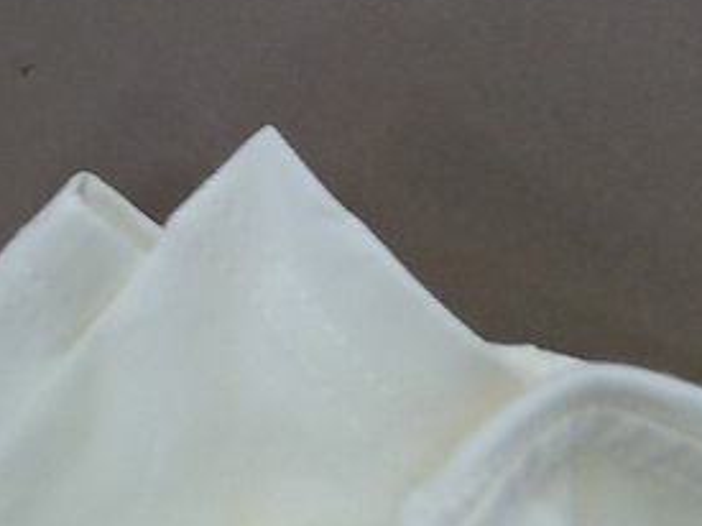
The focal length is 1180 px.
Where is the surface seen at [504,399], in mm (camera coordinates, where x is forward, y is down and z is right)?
(169, 19, 21)

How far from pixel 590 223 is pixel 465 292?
21mm

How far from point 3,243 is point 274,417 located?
0.054 m

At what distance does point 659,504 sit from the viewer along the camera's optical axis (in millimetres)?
167

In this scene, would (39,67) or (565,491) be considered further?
(39,67)

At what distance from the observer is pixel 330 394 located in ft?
0.569

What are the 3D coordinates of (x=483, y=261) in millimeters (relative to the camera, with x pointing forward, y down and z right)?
(183, 0, 20)

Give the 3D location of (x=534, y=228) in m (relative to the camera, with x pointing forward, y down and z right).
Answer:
(0.182, -0.005, 0.027)

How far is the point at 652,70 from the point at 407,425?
6.4cm

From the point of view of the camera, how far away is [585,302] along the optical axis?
181 mm

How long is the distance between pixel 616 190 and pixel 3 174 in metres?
0.097

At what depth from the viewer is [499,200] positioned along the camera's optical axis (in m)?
0.183

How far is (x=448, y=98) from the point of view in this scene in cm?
18.4

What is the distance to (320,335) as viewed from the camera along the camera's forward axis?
17.6 cm

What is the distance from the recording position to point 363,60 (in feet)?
0.606

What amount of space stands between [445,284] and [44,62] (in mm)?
74

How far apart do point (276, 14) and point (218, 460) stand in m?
0.070

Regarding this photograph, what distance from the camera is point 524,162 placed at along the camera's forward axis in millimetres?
183

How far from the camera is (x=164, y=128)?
187mm
